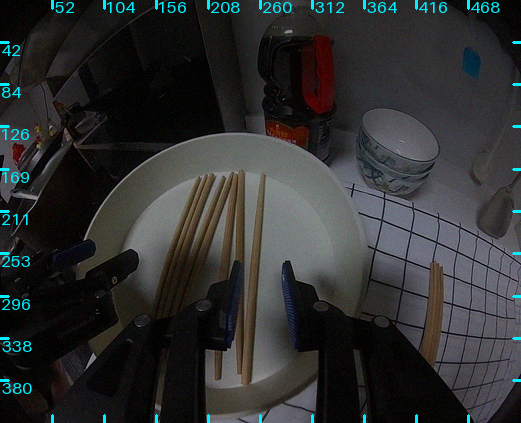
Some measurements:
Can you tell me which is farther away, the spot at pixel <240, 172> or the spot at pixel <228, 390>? Looks like the spot at pixel <240, 172>.
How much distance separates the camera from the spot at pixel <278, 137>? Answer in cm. It's 24.4 cm away.
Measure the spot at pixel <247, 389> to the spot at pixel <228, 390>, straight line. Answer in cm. roughly 1.9 cm
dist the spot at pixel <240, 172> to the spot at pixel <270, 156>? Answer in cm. Somewhere around 5.0 cm.
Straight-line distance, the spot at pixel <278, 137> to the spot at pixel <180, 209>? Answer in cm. Around 15.7 cm.
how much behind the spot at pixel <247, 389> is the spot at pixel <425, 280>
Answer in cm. It's 5.9 cm farther away.
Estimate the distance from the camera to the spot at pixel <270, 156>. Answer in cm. The spot at pixel <270, 156> sits about 22.9 cm away.
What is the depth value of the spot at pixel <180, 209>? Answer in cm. About 24.5 cm.
